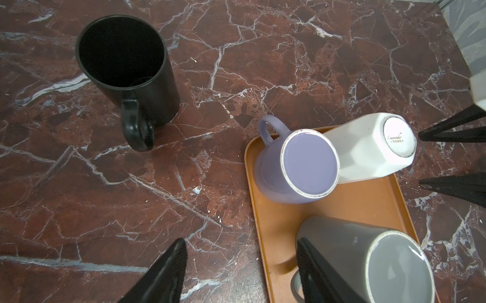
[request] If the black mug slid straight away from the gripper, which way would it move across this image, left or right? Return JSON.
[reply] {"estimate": "left"}
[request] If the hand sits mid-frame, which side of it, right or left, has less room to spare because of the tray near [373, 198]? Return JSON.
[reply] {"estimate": "right"}
